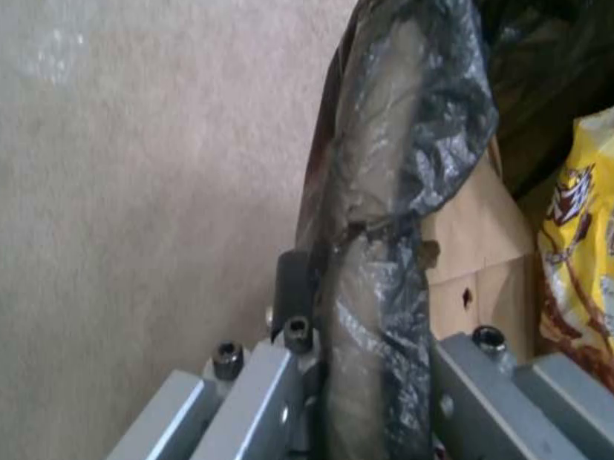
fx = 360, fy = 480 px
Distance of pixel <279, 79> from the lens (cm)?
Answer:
43.3
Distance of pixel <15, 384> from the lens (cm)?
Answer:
29.9
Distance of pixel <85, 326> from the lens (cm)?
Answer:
32.4
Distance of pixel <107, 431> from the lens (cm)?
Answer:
31.3
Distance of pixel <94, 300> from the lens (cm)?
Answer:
33.1
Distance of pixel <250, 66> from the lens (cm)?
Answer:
42.1
